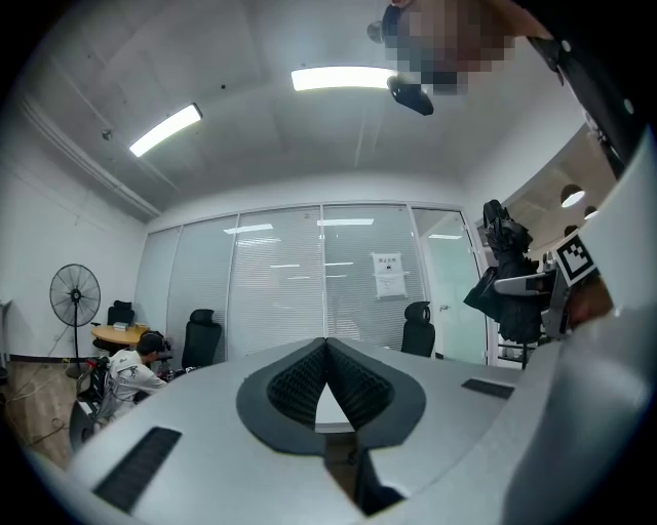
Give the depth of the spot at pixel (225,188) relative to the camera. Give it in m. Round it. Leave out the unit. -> 1.90
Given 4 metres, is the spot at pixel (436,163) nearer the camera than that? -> yep
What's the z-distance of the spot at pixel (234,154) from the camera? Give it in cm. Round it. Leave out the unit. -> 191
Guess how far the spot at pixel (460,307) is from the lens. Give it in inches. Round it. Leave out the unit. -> 55
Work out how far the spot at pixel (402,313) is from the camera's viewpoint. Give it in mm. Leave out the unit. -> 1380
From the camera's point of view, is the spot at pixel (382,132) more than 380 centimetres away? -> nope
